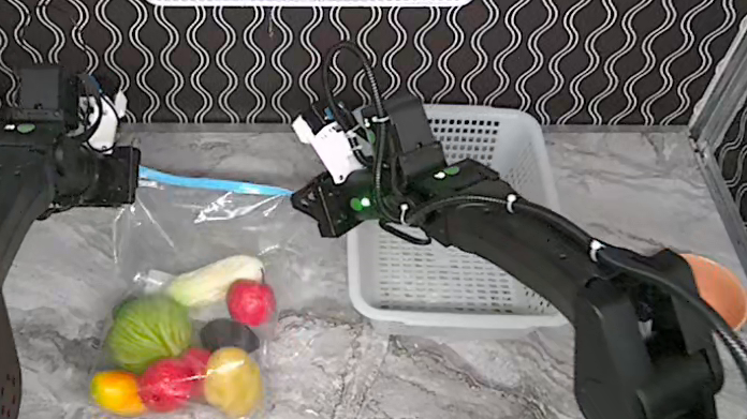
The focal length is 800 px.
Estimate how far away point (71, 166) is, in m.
0.764
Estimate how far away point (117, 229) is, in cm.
96.5
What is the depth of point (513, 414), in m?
0.942
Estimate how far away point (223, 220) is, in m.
0.981
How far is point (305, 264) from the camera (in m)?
1.076
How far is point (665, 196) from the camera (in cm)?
115.8
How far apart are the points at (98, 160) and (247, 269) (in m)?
0.234
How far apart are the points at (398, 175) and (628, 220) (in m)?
0.497
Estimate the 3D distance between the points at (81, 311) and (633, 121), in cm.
88.1
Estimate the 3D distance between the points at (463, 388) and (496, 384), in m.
0.041
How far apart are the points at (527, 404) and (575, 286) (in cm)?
39.2
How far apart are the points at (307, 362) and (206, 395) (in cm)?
15.5
